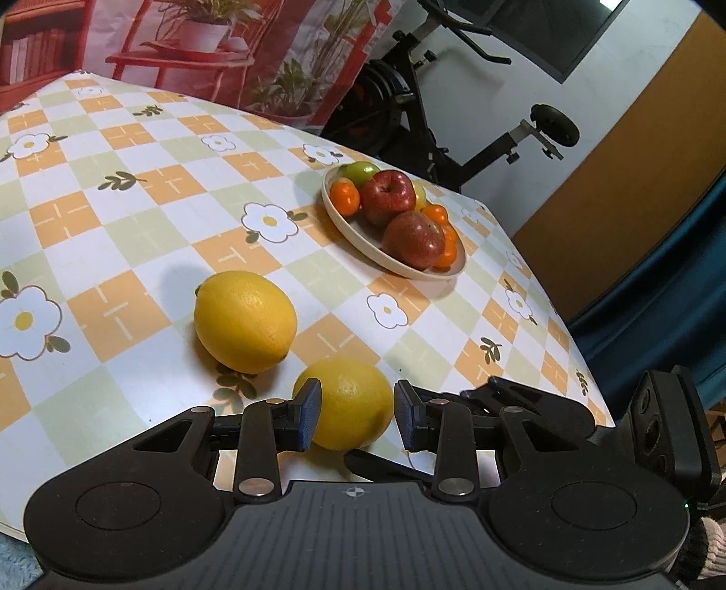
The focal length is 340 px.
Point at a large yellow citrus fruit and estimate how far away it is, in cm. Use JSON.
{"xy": [245, 320], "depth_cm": 17.0}
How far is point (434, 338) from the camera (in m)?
0.317
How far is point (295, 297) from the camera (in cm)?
26.4
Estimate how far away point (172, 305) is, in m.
0.204
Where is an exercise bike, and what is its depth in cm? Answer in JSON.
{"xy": [366, 120], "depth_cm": 128.1}
